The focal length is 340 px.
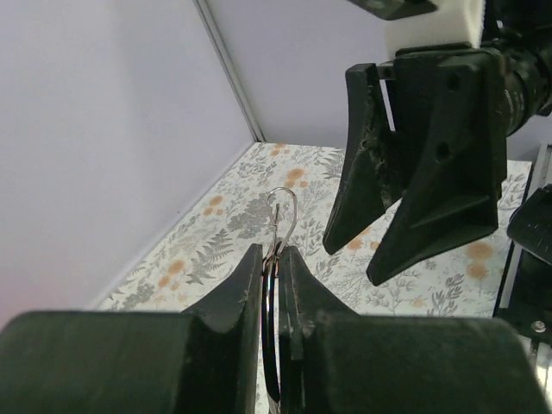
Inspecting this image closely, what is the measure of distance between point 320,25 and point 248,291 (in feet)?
2.511

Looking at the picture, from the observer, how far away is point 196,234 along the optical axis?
31.95 inches

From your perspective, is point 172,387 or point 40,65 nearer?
point 172,387

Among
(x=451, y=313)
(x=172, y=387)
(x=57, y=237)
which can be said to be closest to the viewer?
(x=172, y=387)

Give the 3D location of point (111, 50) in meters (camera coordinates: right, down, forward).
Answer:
(-0.350, -0.339, 0.696)

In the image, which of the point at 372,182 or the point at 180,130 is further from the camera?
the point at 180,130

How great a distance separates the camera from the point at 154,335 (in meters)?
0.032

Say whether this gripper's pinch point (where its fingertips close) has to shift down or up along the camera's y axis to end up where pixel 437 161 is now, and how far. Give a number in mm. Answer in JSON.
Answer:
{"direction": "up", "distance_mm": 44}

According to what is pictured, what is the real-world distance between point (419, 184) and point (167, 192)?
783mm

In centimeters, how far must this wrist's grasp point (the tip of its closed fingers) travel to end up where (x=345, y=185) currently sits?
9.1

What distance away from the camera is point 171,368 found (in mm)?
30

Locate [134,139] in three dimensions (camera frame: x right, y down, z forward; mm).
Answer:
(-333, -167, 771)

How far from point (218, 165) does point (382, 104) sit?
0.817 m

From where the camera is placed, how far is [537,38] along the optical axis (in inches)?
7.91

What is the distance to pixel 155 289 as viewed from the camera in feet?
2.360

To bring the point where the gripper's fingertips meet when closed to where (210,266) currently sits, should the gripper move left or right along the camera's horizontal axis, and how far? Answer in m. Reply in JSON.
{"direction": "left", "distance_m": 0.141}

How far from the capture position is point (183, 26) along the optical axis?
2.671 feet

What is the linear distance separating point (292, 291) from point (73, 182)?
2.415 ft

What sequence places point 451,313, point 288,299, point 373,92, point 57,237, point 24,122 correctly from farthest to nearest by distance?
point 57,237 → point 24,122 → point 451,313 → point 373,92 → point 288,299

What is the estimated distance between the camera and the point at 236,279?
0.102m

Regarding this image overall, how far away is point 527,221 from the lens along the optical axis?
393 millimetres

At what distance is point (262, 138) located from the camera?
1.071 metres

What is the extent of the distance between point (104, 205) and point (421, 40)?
735 mm

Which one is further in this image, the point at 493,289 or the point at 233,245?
the point at 233,245

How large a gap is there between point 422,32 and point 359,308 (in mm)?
434

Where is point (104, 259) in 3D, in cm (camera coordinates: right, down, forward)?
(-39.9, 10.9, 76.6)

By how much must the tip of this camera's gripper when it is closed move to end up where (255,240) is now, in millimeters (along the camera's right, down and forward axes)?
(-45, 43, 576)
